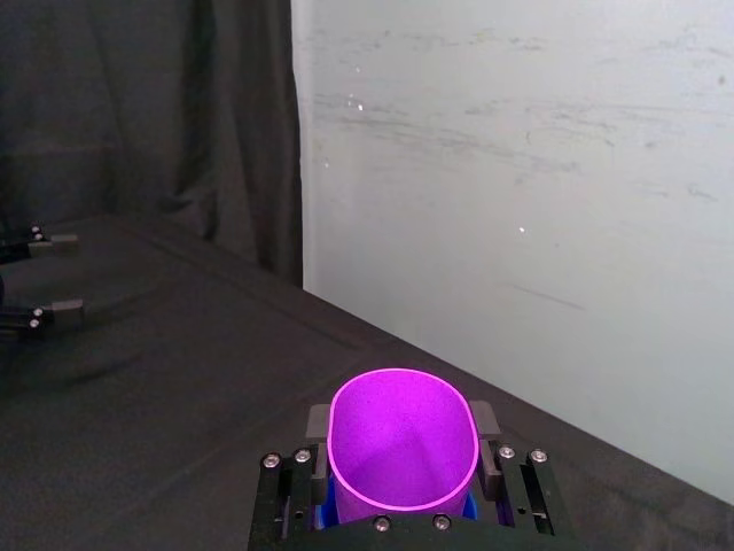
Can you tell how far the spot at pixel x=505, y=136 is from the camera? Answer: 61.5 cm
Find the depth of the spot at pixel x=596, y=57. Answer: 51.6 cm
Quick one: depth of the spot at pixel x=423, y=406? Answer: 18.7 cm
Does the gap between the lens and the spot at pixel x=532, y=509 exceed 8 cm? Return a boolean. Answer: True
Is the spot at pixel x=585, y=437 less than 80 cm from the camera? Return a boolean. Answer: True
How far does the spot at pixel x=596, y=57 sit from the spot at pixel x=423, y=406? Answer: 51.2 cm
